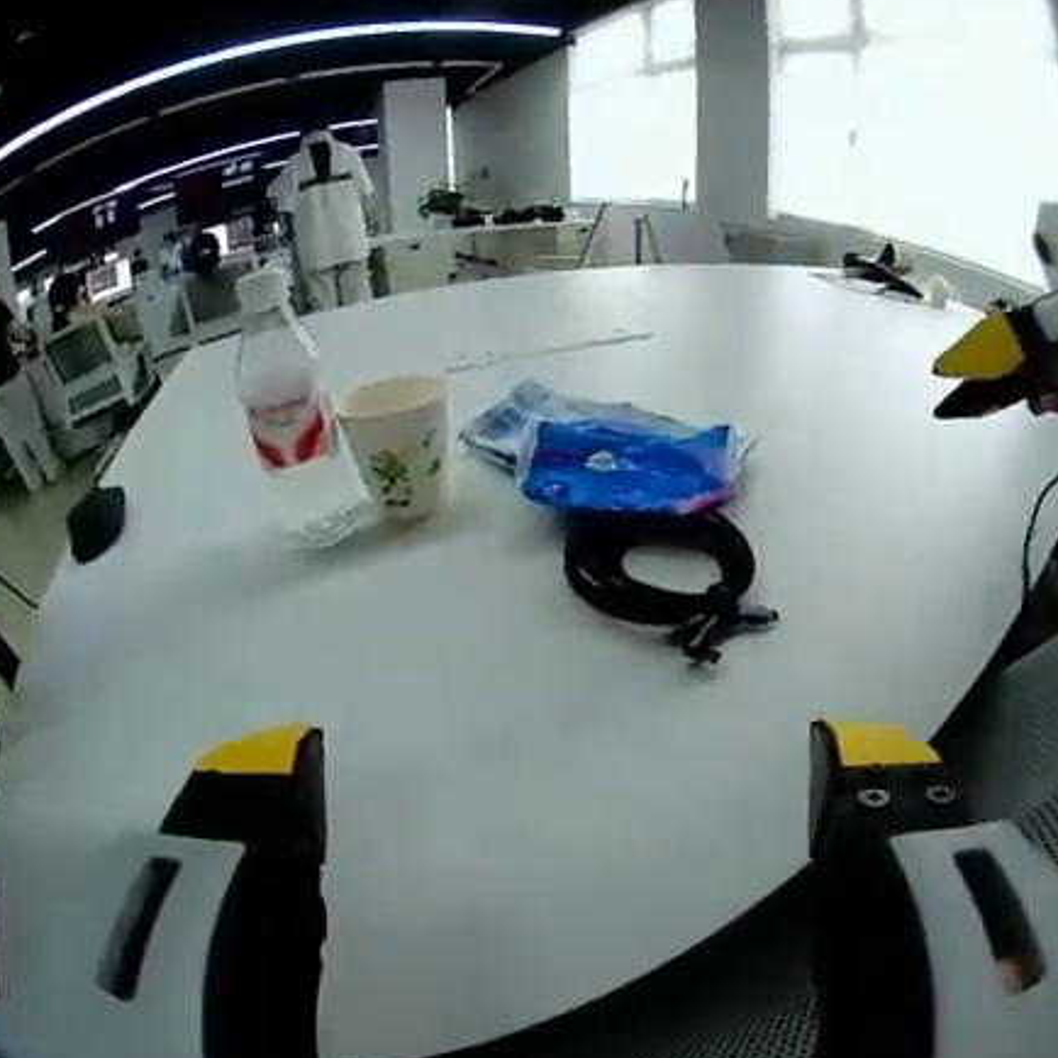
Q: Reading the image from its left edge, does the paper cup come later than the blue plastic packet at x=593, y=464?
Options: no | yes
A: no
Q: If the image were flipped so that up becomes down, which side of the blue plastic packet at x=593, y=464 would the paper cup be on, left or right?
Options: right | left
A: left
